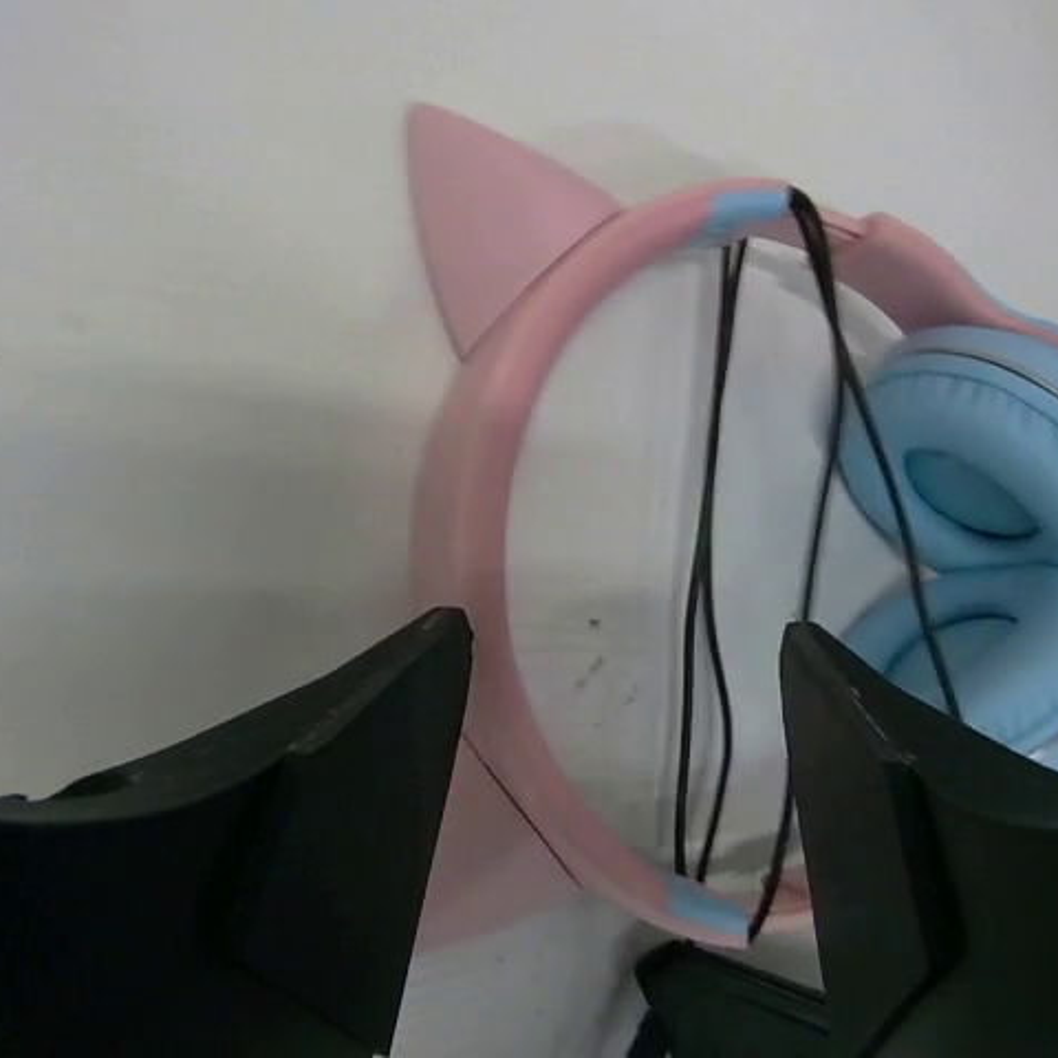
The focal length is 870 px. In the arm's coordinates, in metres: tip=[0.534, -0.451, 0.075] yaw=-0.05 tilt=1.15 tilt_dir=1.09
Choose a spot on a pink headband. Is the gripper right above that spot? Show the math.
Pink headband: pixel (530, 243)
Spot straight below the gripper: (477, 629)
Offset right in the image ≈ 0.008 m
Offset up in the image ≈ 0.085 m
Image right, in the arm's axes = (cos(yaw), sin(yaw)) = (cos(-0.05), sin(-0.05)) = (0.999, -0.050)
Image up, in the arm's axes = (-sin(yaw), cos(yaw)) = (0.050, 0.999)
Move = offset right × image right + offset up × image up = 0.008 × (0.999, -0.050) + 0.085 × (0.050, 0.999) = (0.012, 0.085) m
New position = tip + move = (0.534, -0.451) + (0.012, 0.085) = (0.546, -0.366) m
Distance to move = √(0.012² + 0.085²) = 0.086 m
Lined up (within 0.02 m)? 0.086 ≥ 0.02, so no
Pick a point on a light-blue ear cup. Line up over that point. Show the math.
Light-blue ear cup: pixel (1010, 430)
Spot straight below the gripper: (477, 629)
Offset right in the image ≈ 0.109 m
Offset up in the image ≈ 0.049 m
Image right, in the arm's axes = (cos(yaw), sin(yaw)) = (cos(-0.05), sin(-0.05)) = (0.999, -0.050)
Image up, in the arm's axes = (-sin(yaw), cos(yaw)) = (0.050, 0.999)
Move = offset right × image right + offset up × image up = 0.109 × (0.999, -0.050) + 0.049 × (0.050, 0.999) = (0.111, 0.044) m
New position = tip + move = (0.534, -0.451) + (0.111, 0.044) = (0.645, -0.407) m
Distance to move = √(0.111² + 0.044²) = 0.119 m
Lined up before moving (within 0.02 m)? 0.119 ≥ 0.02, so no
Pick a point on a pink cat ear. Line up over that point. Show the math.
Pink cat ear: pixel (501, 210)
Spot straight below the gripper: (477, 629)
Offset right in the image ≈ 0.000 m
Offset up in the image ≈ 0.091 m
Image right, in the arm's axes = (cos(yaw), sin(yaw)) = (cos(-0.05), sin(-0.05)) = (0.999, -0.050)
Image up, in the arm's axes = (-sin(yaw), cos(yaw)) = (0.050, 0.999)
Move = offset right × image right + offset up × image up = 0.000 × (0.999, -0.050) + 0.091 × (0.050, 0.999) = (0.005, 0.091) m
New position = tip + move = (0.534, -0.451) + (0.005, 0.091) = (0.539, -0.360) m
Distance to move = √(0.005² + 0.091²) = 0.091 m
Lined up before moving (within 0.02 m)? 0.091 ≥ 0.02, so no
